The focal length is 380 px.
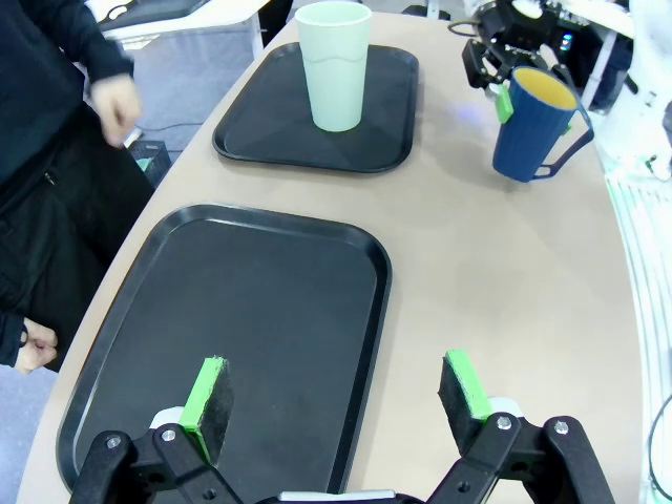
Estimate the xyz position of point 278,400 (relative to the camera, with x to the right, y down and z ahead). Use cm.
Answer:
(-4.8, 11.9, 30.4)

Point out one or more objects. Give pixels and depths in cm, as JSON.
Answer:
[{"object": "tumbler", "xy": [337, 63], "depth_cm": 40.0}]

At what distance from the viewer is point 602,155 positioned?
66.0 cm

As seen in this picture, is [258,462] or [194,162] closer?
[258,462]

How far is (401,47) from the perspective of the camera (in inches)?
25.54

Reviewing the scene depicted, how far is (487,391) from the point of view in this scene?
30.3 cm

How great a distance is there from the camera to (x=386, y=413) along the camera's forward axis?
29.8 cm

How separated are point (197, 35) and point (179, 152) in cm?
174.1

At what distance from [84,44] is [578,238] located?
0.71m

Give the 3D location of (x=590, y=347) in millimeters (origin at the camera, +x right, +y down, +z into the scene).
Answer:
(259, 89, 318)

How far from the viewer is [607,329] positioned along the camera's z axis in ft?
1.07

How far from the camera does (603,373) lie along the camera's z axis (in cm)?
30.1

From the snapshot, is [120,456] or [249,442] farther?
[249,442]

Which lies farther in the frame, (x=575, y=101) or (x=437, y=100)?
(x=437, y=100)

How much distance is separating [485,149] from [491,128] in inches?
2.20

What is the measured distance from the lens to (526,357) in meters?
0.32

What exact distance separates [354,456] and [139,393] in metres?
0.20

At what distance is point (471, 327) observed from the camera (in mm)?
339
